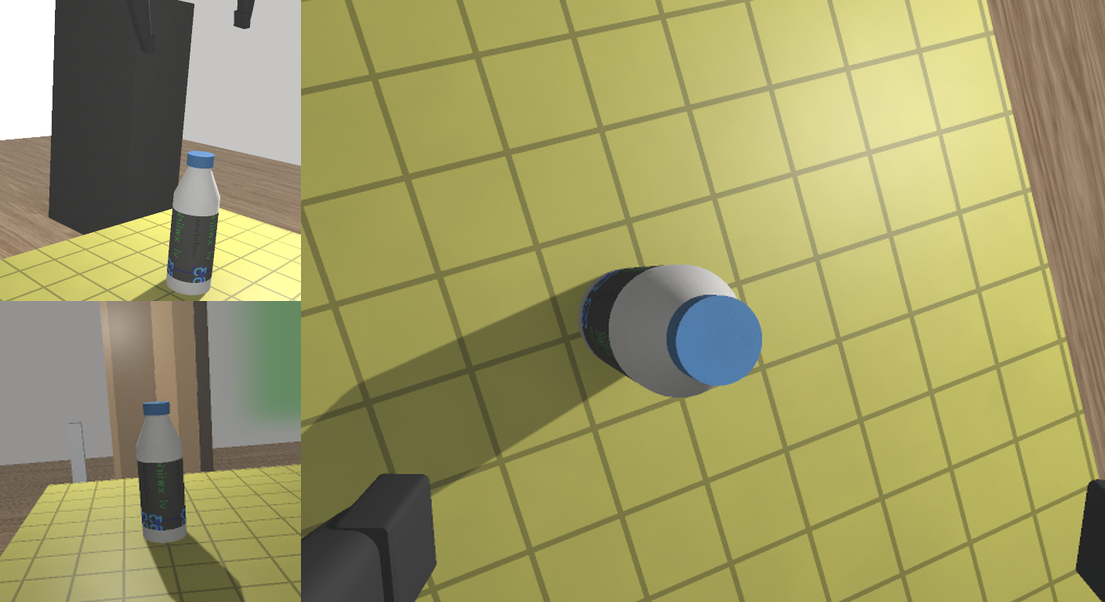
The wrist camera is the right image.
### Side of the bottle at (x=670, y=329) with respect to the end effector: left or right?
Left.

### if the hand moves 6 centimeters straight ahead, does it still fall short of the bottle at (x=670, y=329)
Yes.

